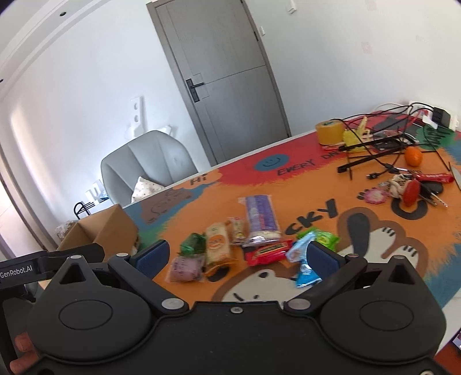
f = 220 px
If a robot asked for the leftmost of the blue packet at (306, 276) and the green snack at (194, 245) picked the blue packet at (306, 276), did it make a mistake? Yes
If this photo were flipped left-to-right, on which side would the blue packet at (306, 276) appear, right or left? Left
